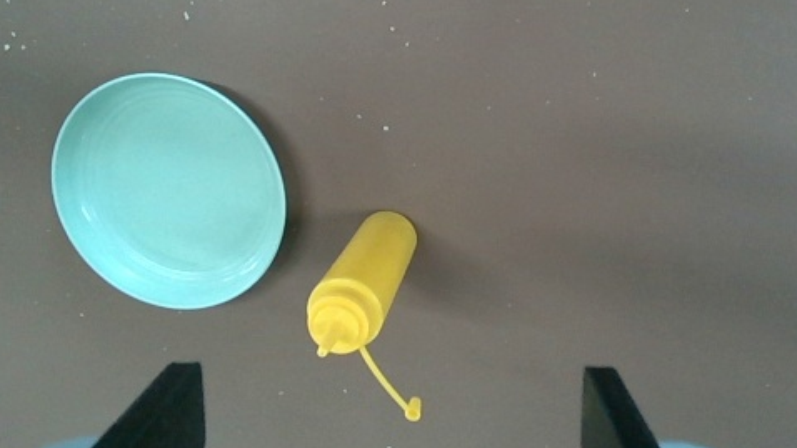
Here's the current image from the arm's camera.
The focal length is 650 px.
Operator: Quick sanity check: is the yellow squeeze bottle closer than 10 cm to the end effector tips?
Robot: Nope.
